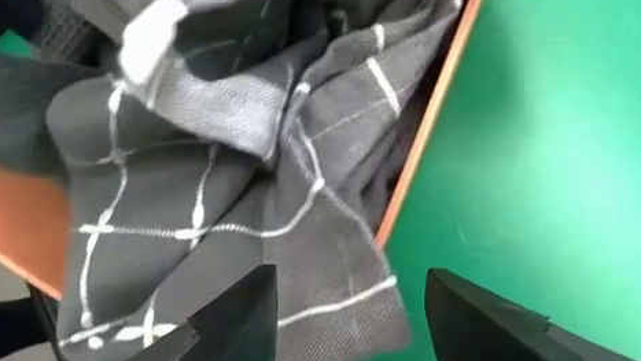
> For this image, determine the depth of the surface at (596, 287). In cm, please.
21.1 cm
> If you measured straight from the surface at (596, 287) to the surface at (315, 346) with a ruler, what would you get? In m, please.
0.167 m
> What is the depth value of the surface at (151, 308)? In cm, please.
11.9 cm
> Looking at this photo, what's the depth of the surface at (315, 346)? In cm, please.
11.0 cm
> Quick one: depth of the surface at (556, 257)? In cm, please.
21.8 cm
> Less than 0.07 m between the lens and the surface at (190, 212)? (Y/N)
N
